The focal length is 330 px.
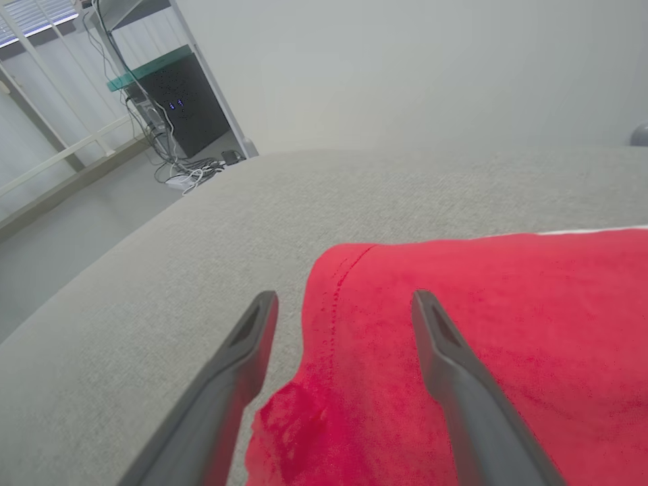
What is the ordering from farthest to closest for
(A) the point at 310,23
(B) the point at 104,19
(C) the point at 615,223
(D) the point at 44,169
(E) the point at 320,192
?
(D) the point at 44,169 > (B) the point at 104,19 > (A) the point at 310,23 > (E) the point at 320,192 > (C) the point at 615,223

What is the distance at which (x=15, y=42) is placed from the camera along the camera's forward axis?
1828mm

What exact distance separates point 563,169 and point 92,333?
414 millimetres

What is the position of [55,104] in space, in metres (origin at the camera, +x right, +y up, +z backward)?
(-1.559, 0.801, -2.018)

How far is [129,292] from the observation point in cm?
33.0

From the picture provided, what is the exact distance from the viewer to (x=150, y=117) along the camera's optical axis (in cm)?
170.0

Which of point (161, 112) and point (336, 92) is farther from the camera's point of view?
point (161, 112)

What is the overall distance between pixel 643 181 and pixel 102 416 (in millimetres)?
383

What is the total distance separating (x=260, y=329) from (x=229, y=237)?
26.1cm

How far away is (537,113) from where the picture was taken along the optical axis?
1.759 ft

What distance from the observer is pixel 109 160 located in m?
2.24

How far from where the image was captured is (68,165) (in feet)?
6.95

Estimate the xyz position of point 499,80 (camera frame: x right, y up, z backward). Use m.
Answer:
(0.283, 0.262, -0.543)

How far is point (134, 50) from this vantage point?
1862 mm

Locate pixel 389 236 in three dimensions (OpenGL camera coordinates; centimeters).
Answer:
(4.7, 0.4, -24.3)

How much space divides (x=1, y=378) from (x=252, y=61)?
0.80 meters

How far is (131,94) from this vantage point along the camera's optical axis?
160.7cm

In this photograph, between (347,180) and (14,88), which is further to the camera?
(14,88)

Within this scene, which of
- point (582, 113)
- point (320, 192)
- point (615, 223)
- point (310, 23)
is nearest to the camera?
point (615, 223)

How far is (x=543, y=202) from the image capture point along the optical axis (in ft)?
0.71

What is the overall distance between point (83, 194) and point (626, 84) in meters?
2.59

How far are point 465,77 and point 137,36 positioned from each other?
6.311ft
